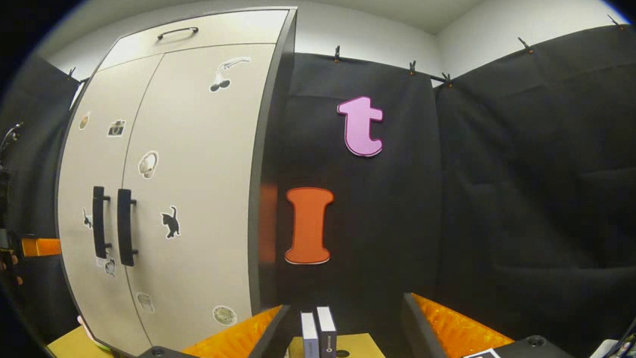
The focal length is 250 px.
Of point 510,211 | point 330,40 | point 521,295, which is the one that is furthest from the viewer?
point 330,40

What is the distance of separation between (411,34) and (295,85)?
1.094m

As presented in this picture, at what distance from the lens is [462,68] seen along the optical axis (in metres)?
1.221

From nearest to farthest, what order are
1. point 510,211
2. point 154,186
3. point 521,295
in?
1. point 154,186
2. point 521,295
3. point 510,211

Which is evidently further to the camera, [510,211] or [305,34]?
[305,34]

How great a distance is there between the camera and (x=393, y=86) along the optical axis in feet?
3.762

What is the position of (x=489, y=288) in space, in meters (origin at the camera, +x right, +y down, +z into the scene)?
(0.625, 0.445, 0.632)

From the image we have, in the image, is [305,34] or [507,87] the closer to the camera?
[507,87]

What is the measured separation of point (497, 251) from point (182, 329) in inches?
38.31

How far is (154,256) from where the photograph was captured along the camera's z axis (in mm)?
334

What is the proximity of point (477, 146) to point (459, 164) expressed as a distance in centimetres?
13.0

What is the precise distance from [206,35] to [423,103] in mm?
1084

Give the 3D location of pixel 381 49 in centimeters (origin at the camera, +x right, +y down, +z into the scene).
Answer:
(37.8, -95.0, 130.4)

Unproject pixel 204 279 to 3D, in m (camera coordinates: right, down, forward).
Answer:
(-0.198, 0.187, 0.345)

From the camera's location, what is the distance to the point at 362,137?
104.9cm

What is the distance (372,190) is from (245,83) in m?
0.748

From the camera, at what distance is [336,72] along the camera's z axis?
113.9cm

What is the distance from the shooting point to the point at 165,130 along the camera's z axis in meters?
0.369

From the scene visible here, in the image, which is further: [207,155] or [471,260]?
[471,260]

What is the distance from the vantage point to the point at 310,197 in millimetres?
935

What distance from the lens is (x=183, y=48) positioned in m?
0.402

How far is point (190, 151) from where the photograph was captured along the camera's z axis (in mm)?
371

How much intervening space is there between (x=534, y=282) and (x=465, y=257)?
0.338m
